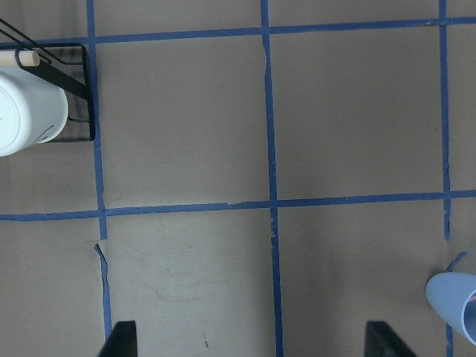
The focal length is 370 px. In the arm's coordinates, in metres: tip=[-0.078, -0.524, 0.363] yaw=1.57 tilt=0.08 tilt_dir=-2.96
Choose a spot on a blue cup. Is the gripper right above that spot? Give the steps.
Blue cup: pixel (449, 291)
Where the gripper would land: (232, 229)
Offset right in the image ~ 0.266 m
Offset up in the image ~ -0.073 m
Image right, in the arm's axes = (cos(yaw), sin(yaw)) = (cos(1.57), sin(1.57)) = (0.001, 1.000)
Image up, in the arm's axes = (-sin(yaw), cos(yaw)) = (-1.000, 0.001)
Move = offset right * image right + offset up * image up = 0.266 * (0.001, 1.000) + (-0.073) * (-1.000, 0.001) = (0.073, 0.266) m
Goal = tip + move = (-0.078, -0.524) + (0.073, 0.266) = (-0.005, -0.258) m
Length of the move = sqrt(0.073**2 + 0.266**2) = 0.276 m
Lined up (within 0.02 m)? 0.276 >= 0.02, so no
